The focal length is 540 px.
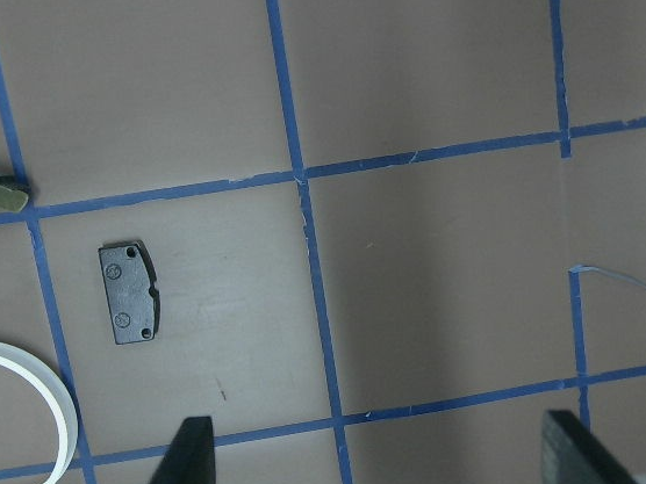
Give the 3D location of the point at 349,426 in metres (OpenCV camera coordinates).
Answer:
(0.025, 0.178, 0.522)

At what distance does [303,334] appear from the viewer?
1.659 feet

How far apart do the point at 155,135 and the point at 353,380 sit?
0.947ft

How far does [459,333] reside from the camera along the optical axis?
0.511 m

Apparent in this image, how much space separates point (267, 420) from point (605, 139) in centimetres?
40.9

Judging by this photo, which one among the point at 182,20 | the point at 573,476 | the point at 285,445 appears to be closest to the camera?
the point at 573,476

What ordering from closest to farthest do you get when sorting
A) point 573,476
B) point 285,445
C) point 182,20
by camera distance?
point 573,476 → point 182,20 → point 285,445

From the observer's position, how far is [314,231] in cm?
49.0

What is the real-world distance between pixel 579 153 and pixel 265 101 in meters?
0.288

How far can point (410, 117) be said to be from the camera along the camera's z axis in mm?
476

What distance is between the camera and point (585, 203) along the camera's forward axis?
494mm

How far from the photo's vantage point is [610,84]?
477 mm

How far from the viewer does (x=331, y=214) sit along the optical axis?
488 mm

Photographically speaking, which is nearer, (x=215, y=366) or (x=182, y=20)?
(x=182, y=20)

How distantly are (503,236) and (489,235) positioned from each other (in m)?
0.013

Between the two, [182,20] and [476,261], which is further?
[476,261]

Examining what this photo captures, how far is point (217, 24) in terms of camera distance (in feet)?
1.502

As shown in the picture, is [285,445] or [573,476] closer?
[573,476]

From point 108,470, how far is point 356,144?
1.270ft

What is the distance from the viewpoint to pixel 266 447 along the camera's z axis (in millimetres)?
522

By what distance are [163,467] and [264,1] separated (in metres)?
0.422

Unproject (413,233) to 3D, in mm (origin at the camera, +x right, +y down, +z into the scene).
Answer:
(83, -8, 493)

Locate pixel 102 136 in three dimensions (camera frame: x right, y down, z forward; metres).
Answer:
(-0.191, -0.092, 0.470)
